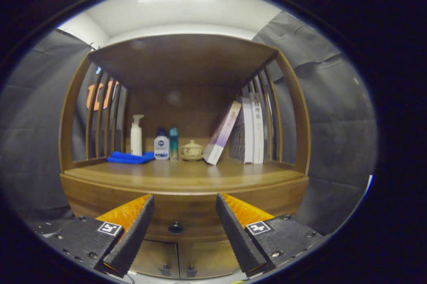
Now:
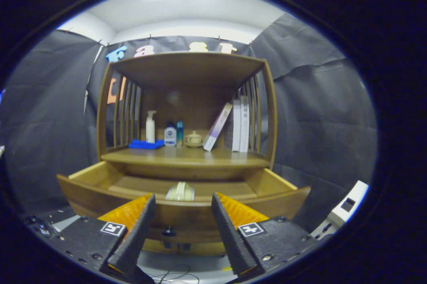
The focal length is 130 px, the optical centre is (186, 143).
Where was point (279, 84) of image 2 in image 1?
[281, 86]
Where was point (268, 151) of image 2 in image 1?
[299, 159]
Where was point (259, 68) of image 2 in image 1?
[271, 58]
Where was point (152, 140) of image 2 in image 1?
[138, 153]
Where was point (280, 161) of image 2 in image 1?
hidden
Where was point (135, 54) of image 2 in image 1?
hidden
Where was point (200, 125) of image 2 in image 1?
[199, 133]
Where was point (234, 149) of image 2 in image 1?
[246, 159]
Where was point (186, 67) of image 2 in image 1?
[182, 56]
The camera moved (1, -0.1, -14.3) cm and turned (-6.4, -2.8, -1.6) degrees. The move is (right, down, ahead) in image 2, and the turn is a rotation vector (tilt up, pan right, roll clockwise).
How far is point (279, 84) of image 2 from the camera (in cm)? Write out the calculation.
Match in image 1: (281, 86)
Lens distortion: too large to triangulate
Depth by eye ≈ 74.8 cm
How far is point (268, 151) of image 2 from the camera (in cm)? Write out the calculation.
Match in image 1: (299, 159)
Lens distortion: too large to triangulate
Depth by eye ≈ 32.8 cm
